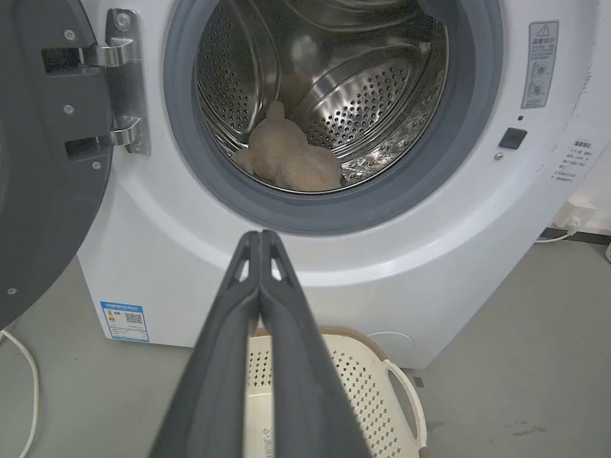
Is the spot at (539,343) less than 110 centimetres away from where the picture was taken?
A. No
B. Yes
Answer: B
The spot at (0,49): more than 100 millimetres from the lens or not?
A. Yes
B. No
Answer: A
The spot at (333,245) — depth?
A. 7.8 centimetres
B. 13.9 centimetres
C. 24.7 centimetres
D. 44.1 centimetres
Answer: D
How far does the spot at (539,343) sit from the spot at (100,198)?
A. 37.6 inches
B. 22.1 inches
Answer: A
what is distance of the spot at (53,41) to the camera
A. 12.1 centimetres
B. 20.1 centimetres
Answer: B
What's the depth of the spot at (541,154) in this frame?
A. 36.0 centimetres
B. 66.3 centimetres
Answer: A
